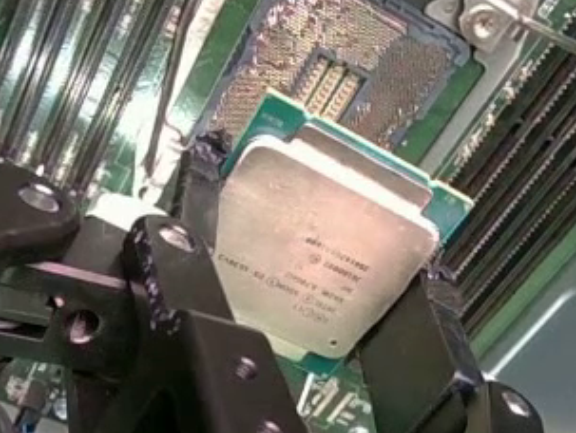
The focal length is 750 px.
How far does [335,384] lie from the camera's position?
247mm

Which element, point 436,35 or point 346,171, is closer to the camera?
point 346,171

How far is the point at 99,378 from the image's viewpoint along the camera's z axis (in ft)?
0.356

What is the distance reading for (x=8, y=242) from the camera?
9.4 centimetres

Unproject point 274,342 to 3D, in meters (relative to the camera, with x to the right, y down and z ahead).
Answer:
(-0.003, 0.027, 0.159)

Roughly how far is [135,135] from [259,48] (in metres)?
0.040

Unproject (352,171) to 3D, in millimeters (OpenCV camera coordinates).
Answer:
(12, -8, 146)

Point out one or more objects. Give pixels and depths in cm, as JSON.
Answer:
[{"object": "cpu", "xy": [329, 251], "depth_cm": 14.7}]

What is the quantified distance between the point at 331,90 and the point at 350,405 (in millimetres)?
112

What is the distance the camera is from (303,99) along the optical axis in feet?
0.648

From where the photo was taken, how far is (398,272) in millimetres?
150

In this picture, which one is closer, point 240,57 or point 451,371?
point 451,371

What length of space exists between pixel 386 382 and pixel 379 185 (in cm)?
3.8

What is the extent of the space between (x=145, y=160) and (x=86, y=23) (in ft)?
0.124

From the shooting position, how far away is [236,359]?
87 millimetres

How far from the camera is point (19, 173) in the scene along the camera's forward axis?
109 mm

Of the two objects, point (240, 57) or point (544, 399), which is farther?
point (544, 399)

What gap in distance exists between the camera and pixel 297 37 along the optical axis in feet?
0.619
